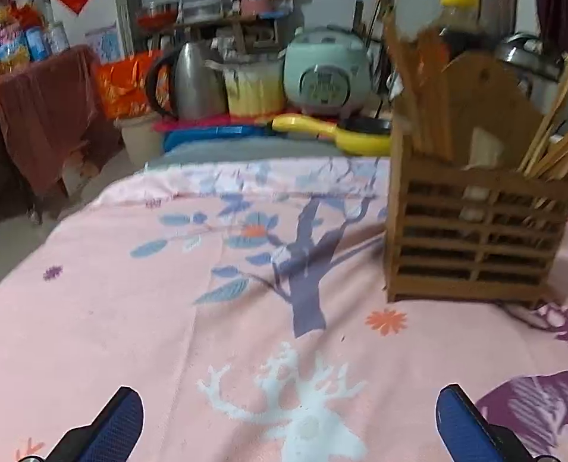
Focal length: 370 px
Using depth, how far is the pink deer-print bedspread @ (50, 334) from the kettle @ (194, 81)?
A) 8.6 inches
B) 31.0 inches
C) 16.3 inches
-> B
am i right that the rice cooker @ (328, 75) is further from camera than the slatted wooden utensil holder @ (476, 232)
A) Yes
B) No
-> A
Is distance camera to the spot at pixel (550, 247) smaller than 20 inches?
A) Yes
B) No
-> A
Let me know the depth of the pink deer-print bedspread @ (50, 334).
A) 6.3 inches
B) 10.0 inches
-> B
